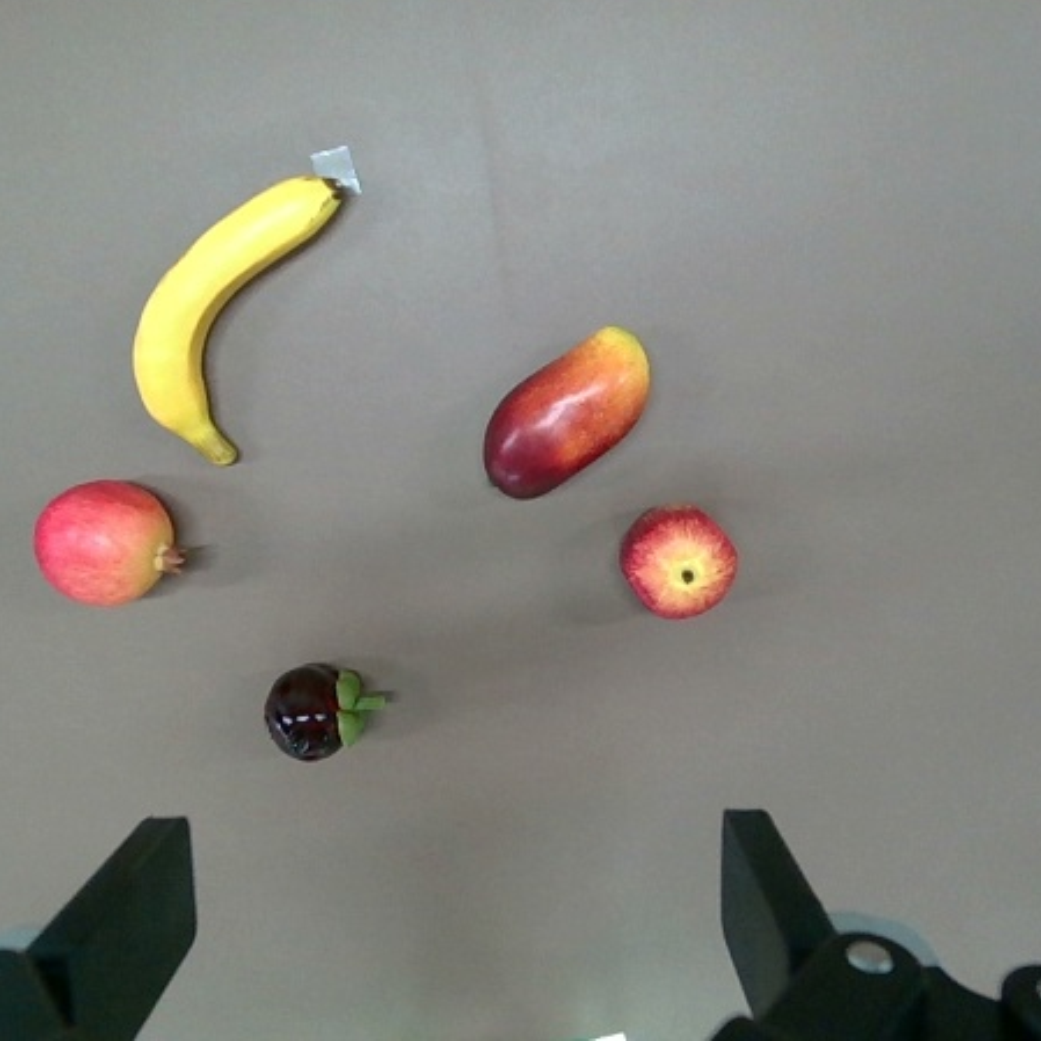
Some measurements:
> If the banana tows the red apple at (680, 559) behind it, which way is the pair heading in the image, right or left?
Left
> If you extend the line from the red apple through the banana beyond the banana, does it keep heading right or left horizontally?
Left
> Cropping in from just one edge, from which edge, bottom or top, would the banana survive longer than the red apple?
Bottom
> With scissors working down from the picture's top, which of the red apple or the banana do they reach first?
The banana
